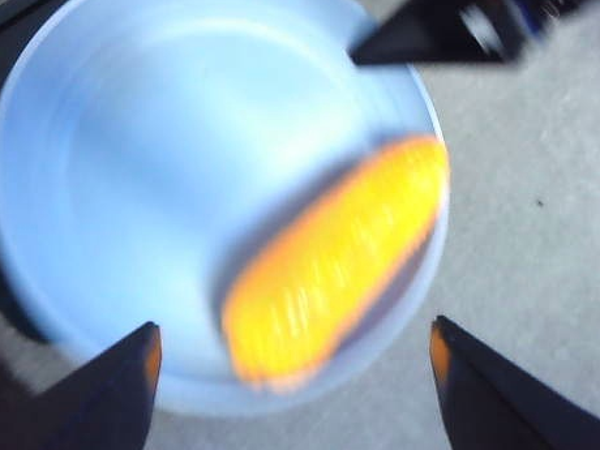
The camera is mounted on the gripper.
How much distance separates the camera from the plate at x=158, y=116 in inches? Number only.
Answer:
11.6
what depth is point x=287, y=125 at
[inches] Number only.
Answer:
12.1
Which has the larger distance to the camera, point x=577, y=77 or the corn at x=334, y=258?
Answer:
point x=577, y=77
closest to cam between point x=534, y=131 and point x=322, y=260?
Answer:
point x=322, y=260
